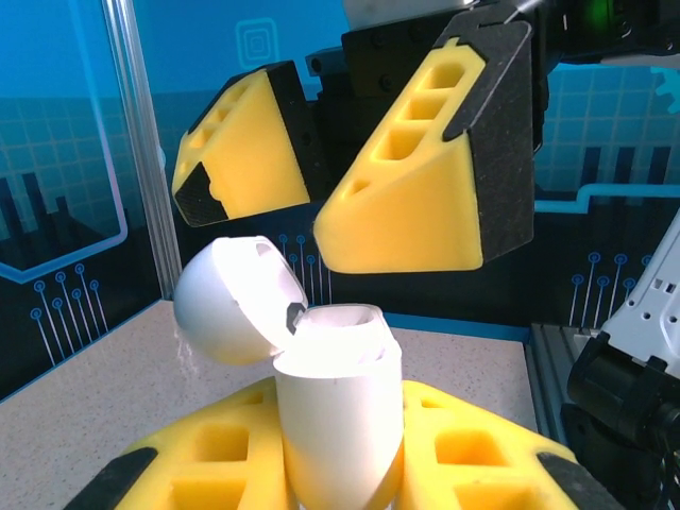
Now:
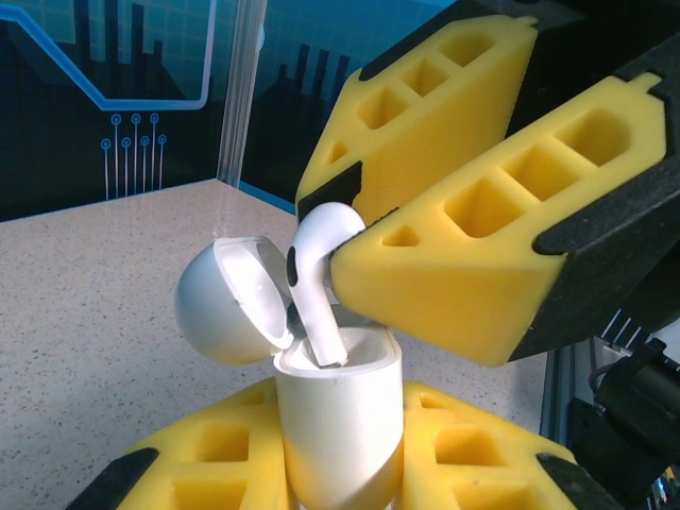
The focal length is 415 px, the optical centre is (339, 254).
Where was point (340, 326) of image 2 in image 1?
moved
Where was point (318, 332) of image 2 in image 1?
moved
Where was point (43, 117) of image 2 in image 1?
out of view
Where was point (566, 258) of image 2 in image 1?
moved
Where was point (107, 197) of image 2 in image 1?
[54, 363]
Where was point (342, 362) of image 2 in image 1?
moved
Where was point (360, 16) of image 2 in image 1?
hidden
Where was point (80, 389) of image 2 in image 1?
out of view
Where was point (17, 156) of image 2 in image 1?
out of view
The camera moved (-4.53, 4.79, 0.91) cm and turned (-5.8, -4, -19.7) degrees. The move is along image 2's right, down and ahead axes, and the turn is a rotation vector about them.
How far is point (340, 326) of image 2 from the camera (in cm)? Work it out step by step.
Same point in image 1: it moved, so can't triangulate
Depth by eye ≈ 8.3 cm
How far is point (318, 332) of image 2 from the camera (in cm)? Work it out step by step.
Same point in image 1: it moved, so can't triangulate
Depth by eye ≈ 7.5 cm
